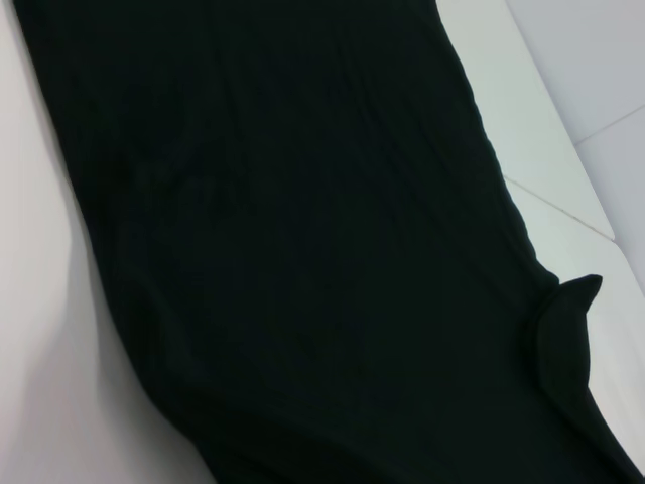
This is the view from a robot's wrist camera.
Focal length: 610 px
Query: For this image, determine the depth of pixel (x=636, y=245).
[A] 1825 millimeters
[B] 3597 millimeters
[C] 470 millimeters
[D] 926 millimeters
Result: D
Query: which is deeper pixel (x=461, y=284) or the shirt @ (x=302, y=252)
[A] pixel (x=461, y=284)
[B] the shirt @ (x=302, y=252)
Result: A
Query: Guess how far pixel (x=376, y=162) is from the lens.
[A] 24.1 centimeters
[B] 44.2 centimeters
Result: B
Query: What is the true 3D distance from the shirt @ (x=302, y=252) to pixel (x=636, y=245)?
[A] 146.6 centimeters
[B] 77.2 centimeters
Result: B
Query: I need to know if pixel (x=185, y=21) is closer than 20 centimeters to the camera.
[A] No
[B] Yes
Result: A
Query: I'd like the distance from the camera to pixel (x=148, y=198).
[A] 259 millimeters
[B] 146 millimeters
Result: A
